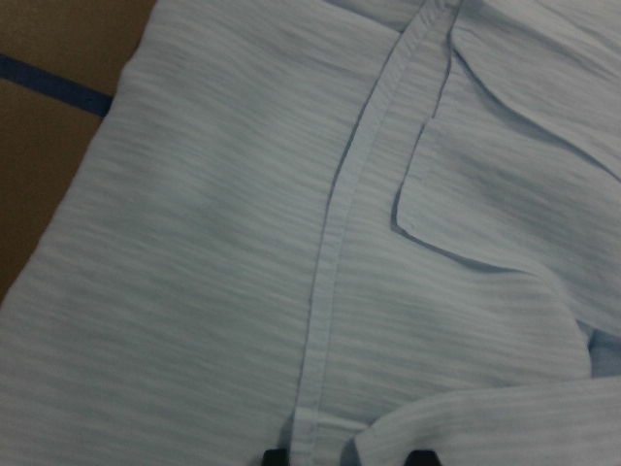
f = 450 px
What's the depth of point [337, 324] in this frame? 170 millimetres
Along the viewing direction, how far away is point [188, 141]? 180 millimetres
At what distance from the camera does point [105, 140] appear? 174 millimetres
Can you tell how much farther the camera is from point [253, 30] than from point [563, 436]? 39 millimetres
